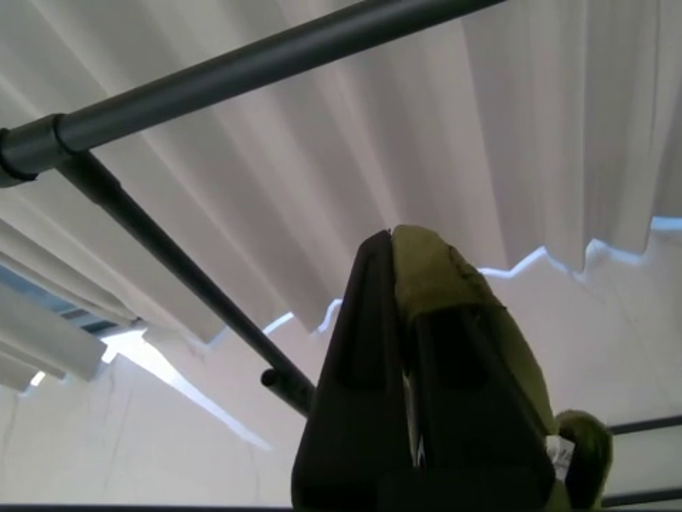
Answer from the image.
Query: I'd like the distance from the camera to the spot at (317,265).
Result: 4.5 ft
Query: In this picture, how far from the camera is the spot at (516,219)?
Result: 4.1 ft
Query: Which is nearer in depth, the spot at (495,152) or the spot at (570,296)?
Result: The spot at (495,152)
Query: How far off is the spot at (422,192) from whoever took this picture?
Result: 3.8 ft
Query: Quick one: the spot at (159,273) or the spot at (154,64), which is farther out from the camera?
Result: The spot at (159,273)
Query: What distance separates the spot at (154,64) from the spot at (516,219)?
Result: 3.1 ft
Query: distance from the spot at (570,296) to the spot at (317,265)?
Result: 2.4 ft
